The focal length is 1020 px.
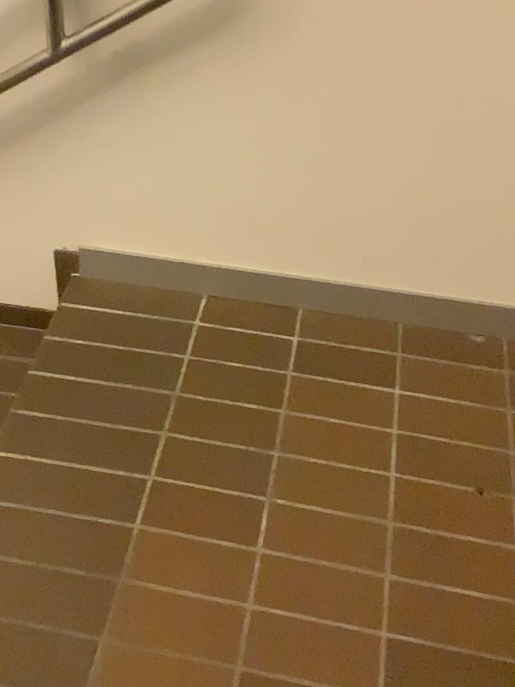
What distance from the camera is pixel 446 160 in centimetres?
190

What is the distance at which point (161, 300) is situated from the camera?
2.18 meters

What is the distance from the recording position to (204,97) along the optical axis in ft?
6.19

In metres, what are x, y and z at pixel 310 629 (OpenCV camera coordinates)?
(0.08, 0.43, 1.62)

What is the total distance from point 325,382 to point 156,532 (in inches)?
19.0

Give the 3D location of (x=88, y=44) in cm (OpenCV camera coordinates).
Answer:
(-31, -55, 182)

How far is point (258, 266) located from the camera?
214 centimetres

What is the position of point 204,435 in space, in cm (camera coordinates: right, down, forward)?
(-10, 17, 189)

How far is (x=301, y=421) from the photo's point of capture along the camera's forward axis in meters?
1.94

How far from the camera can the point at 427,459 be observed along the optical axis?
1.90 metres

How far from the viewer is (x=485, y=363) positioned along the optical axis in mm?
2095

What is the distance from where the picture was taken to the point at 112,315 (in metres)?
2.14

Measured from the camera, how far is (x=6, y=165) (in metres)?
2.07

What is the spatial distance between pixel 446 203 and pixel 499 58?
32 cm

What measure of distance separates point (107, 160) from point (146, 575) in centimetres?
82
